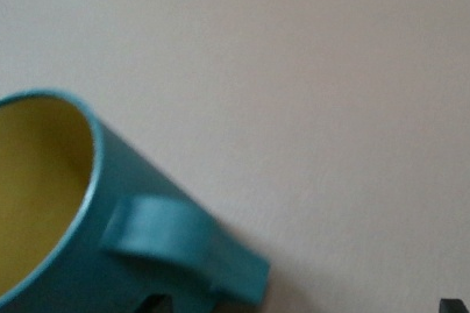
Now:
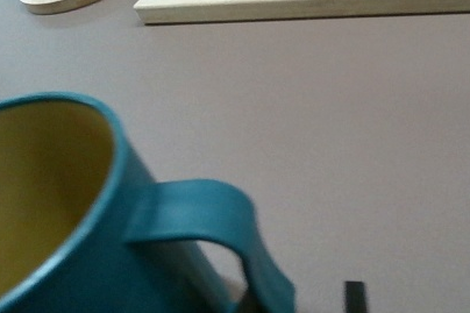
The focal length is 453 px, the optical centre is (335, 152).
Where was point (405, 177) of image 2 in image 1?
[431, 87]
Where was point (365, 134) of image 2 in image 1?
[395, 46]
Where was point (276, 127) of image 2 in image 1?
[312, 39]
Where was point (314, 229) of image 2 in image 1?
[350, 134]
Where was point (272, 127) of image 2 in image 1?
[309, 39]
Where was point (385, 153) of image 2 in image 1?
[414, 64]
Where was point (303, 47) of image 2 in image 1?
out of view
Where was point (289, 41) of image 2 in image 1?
out of view
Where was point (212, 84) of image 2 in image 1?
out of view
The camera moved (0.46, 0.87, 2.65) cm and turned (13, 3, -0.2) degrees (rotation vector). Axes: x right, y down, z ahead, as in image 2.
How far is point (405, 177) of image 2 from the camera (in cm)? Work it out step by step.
In image 1: (431, 87)
Lens distortion: small
With the camera's turn undone = (431, 87) rotated by (-13, -3, 0.2) degrees = (406, 191)
Parallax in y = 191 − 177 = 14 px
Pixels from centre = 191 − 152 = 39 px
Depth = (focal length × move down − pixels from centre × move ahead) / parallax = (453 × 0.87 − 39 × 2.65) / 14 = (394.11 − 103.35) / 14 = 290.76 / 14 = 20.8 cm
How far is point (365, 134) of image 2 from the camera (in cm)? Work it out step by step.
In image 1: (395, 46)
Lens distortion: small
With the camera's turn undone = (395, 46) rotated by (-13, -3, 0.2) degrees = (370, 151)
Parallax in y = 151 − 134 = 17 px
Pixels from centre = 151 − 152 = -1 px
Depth = (focal length × move down − pixels from centre × move ahead) / parallax = (453 × 0.87 − (-1) × 2.65) / 17 = (394.11 − (-2.65)) / 17 = 396.76 / 17 = 23.3 cm
